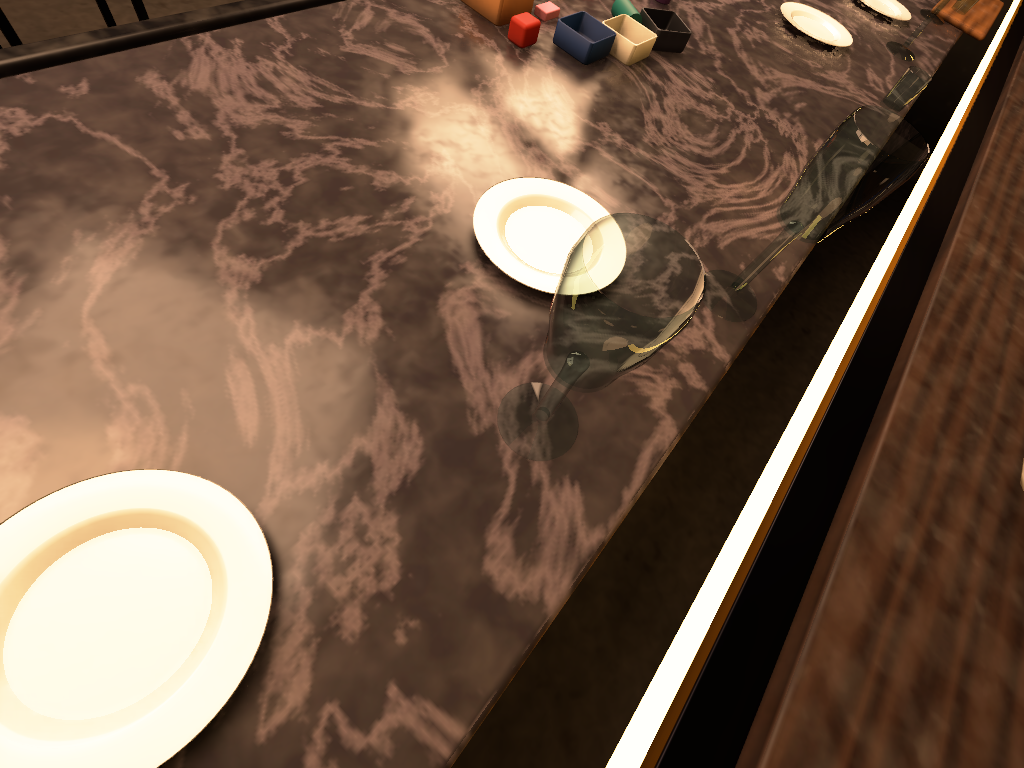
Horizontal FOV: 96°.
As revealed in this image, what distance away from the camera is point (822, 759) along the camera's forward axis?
416 millimetres

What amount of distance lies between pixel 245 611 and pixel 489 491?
24.2 cm

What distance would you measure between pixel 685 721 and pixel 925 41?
2.31m

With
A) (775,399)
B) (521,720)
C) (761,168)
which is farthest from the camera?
(775,399)

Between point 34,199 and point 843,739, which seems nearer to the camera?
point 843,739

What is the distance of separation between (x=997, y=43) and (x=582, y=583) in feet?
8.85

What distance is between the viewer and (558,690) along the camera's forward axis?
1.23m

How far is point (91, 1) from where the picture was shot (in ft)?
6.90

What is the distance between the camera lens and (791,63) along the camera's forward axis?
1.26 meters

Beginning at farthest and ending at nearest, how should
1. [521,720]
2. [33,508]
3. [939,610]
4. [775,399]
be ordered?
[775,399], [521,720], [939,610], [33,508]

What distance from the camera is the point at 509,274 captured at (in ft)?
2.09

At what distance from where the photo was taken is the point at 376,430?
509mm

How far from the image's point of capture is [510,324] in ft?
2.03

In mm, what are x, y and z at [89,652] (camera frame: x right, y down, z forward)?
(-333, 212, 365)

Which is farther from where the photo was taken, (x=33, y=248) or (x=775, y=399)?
(x=775, y=399)

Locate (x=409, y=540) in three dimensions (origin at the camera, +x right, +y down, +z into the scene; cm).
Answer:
(-10.2, 15.6, 46.3)

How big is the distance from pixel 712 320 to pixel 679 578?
1039mm

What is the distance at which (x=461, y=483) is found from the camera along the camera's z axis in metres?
0.50

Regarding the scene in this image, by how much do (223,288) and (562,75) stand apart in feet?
2.62

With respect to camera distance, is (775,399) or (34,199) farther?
(775,399)

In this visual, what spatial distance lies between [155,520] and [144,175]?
462 mm

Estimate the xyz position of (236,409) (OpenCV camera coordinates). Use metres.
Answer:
(-0.289, 0.027, 0.485)

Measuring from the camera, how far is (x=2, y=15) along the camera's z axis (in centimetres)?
127.9
